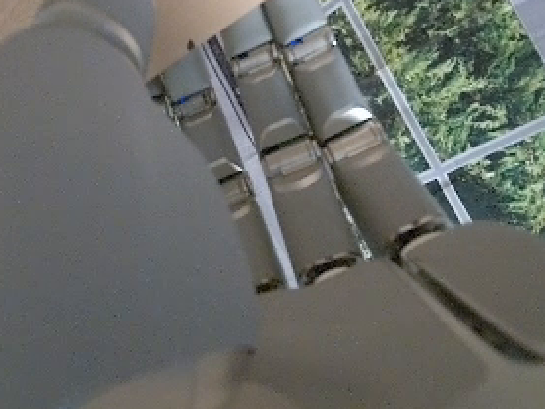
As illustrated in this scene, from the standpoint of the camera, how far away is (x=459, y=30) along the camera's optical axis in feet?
1.531

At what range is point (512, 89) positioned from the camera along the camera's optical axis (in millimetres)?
472

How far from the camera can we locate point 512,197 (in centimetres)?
50.0

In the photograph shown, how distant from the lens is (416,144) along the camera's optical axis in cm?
50.8

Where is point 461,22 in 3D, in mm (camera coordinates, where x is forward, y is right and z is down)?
(464, 176, -164)

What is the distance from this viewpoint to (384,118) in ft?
1.661

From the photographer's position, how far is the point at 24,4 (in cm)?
25.1

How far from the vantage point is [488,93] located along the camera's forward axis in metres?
0.478

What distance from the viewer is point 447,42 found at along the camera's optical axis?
1.550 ft

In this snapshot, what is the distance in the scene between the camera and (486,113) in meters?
0.484
